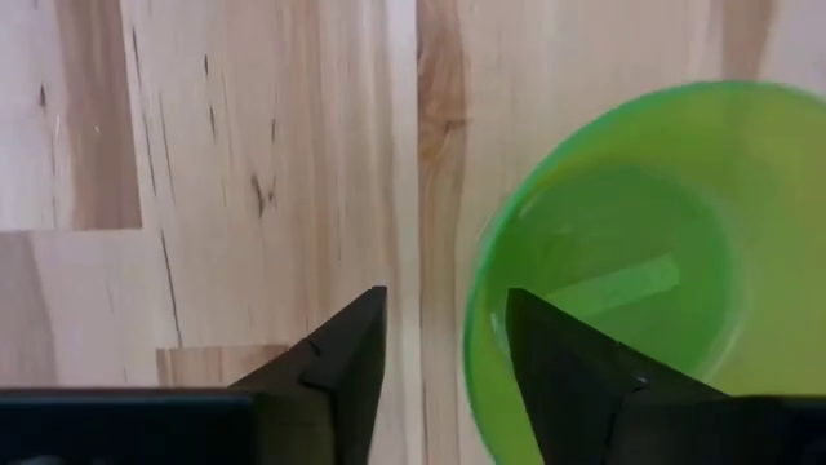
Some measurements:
In the photo, the green bowl near (658, 227) is found to the right of the gripper.
Along the tool axis, the green bowl near (658, 227) sits beyond the tool tip by 0.048 meters.
In the tool frame, the up-or-down offset from the tool line to the green bowl near (658, 227) is 0.006 meters up.
